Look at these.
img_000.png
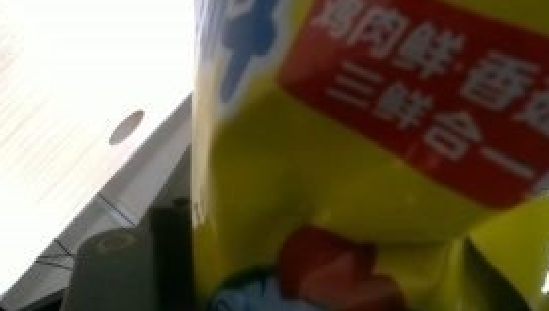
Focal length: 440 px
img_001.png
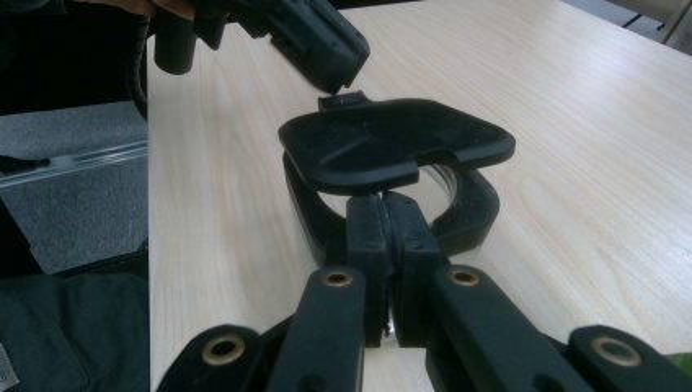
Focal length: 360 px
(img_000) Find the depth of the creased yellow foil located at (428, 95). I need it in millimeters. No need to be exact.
~50 mm
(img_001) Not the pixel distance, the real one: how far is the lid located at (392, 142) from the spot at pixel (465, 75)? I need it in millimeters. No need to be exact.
~272 mm
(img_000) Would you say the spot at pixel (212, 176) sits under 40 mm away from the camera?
Nope
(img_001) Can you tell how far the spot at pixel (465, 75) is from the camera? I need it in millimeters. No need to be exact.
~368 mm
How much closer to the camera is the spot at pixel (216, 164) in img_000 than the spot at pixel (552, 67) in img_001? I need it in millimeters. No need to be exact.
320 mm
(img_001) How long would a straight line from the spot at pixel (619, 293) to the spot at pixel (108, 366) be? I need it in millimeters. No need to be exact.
~336 mm
